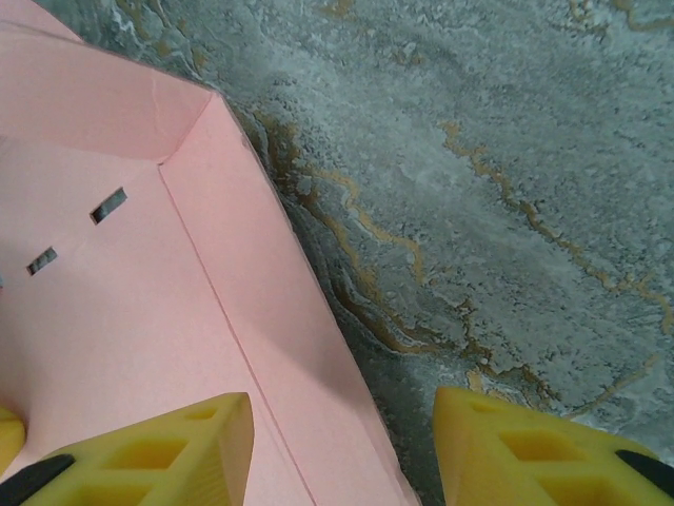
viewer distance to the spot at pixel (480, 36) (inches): 4.0
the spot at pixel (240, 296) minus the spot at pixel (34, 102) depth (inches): 1.5
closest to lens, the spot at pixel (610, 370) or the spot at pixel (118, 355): spot at pixel (610, 370)
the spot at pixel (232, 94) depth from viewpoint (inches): 5.0
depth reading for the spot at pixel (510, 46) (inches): 3.9
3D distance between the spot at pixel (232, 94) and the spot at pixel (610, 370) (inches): 5.1
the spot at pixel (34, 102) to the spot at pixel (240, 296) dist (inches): 2.9
